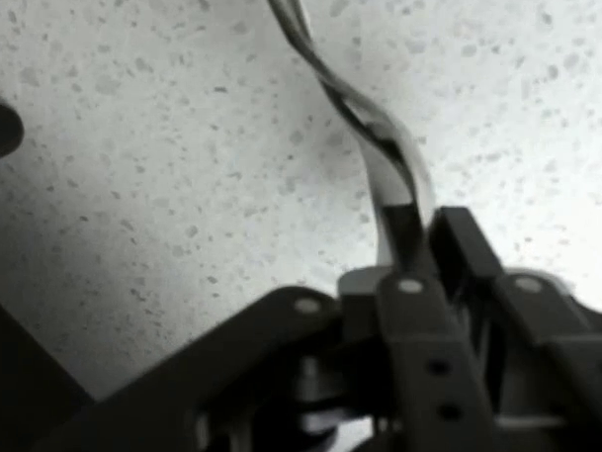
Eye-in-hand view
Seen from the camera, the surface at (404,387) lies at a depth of 9.4 centimetres.
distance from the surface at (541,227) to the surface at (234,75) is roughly 8.9 centimetres
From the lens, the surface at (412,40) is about 17.4 centimetres away.
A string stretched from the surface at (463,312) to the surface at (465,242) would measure 1.5 centimetres.
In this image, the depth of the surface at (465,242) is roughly 14.8 centimetres.
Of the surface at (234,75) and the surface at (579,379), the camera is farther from the surface at (234,75).
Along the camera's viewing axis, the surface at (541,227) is 18.5 centimetres out.
